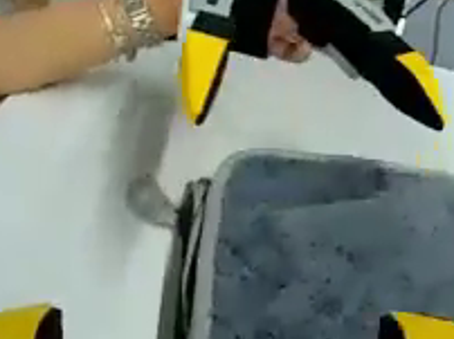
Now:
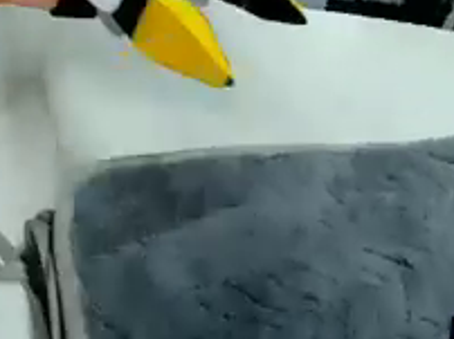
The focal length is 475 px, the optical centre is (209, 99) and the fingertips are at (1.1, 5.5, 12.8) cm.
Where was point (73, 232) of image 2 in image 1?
[222, 199]
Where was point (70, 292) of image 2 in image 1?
[209, 235]
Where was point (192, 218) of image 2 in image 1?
[321, 205]
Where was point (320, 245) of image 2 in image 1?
[426, 250]
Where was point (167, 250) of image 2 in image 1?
[295, 223]
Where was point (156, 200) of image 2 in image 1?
[295, 186]
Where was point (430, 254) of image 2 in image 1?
out of view
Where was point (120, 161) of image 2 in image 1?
[275, 151]
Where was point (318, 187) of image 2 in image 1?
[438, 205]
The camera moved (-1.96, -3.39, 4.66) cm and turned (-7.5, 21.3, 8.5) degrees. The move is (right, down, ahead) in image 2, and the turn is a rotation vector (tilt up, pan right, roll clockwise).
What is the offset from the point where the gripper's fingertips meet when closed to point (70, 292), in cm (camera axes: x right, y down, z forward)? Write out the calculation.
Match in image 1: (209, 235)
Lens distortion: too large to triangulate
Depth by eye ≈ 16.5 cm
Right of the camera ≈ -5.3 cm
Down from the camera ≈ 7.4 cm
From the fingertips = (right, down, depth) − fingertips = (-5.3, 7.4, 16.5) − (1.1, 5.5, 12.8) = (-6.4, 1.9, 3.7) cm
Between the fingers? no
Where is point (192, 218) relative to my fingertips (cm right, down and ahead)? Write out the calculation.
Match in image 1: (321, 205)
Lens distortion: small
Corrected for the turn = (321, 205) rotated by (7.5, -21.3, -8.5) degrees = (151, 135)
Shift in y = 135 − 218 = -83 px
Pixels from centre = 135 − 99 = 36 px
Depth = (focal length × move down − pixels from centre × move ahead) / shift = (475 × (-3.39) − 36 × 4.66) / (-83) = (-1610.25 − 167.76) / (-83) = -1778.01 / (-83) = 21.4 cm
Right of the camera = (x − centre x) × depth / focal length = (192 − 209) × 21.4 / 475 = -0.8 cm
Down from the camera = (y − centre y) × depth / focal length = (218 − 99) × 21.4 / 475 = 5.4 cm
From the fingertips = (right, down, depth) − fingertips = (-0.8, 5.4, 21.4) − (1.1, 5.5, 12.8) = (-1.9, -0.1, 8.6) cm
Between the fingers? no
